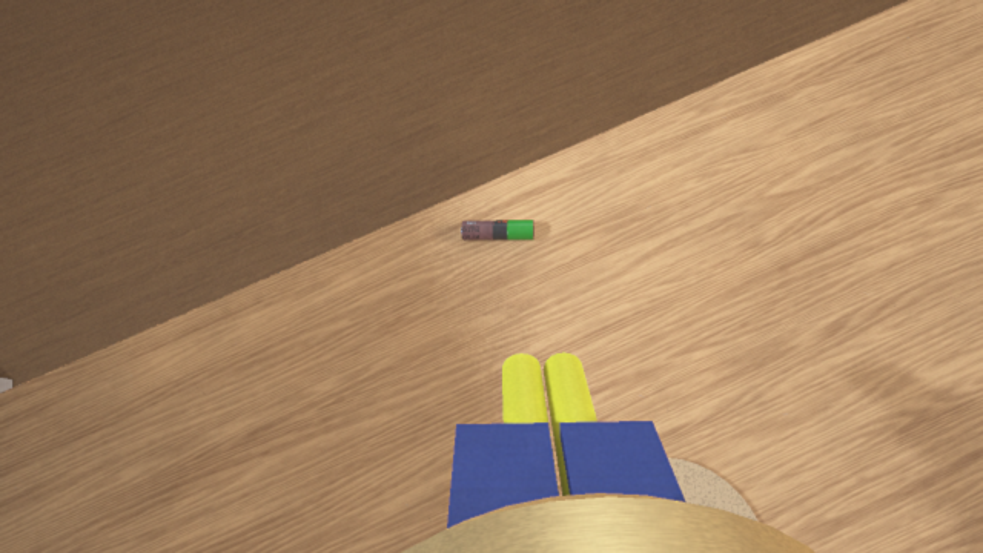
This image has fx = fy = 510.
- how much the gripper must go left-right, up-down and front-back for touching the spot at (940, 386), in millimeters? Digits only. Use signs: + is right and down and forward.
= (242, 95, 114)
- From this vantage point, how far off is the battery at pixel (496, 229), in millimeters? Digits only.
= 351
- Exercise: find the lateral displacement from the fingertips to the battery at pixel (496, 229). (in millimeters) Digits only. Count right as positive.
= -11
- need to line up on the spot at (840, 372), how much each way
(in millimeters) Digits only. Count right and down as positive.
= (192, 94)
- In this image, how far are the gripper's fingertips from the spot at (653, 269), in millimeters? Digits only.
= 216
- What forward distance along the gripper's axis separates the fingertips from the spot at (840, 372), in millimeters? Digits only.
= 126
